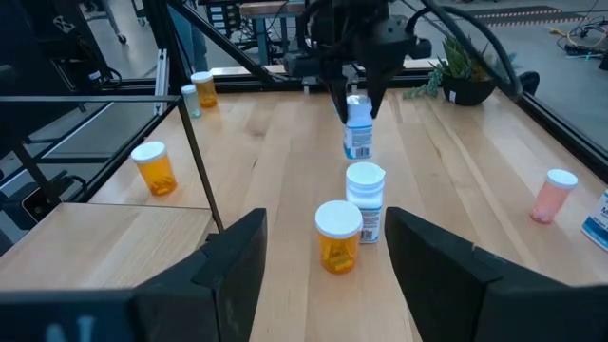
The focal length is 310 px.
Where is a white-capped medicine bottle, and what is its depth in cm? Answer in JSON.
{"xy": [596, 222], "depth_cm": 32.2}
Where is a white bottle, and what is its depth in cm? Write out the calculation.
Pixel: (366, 174)
Edge pixels: (350, 201), (382, 203)
Apparent span = sqrt((382 - 350)^2 + (203 - 201)^2) = 32 px
Actual span: about 3.3 cm
Distance from the camera = focal length * actual span / apparent span = 310 * 3.3 / 32 = 32.0 cm
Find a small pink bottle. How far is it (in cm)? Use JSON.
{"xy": [560, 181], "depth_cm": 32.2}
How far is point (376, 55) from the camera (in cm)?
32.1
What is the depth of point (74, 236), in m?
0.324
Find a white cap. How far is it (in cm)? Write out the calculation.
Pixel: (338, 218)
Edge pixels: (315, 219), (362, 219)
Apparent span = 362 - 315 = 47 px
Actual span: about 4.4 cm
Distance from the camera = focal length * actual span / apparent span = 310 * 4.4 / 47 = 29.0 cm
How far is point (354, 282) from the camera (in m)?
0.310
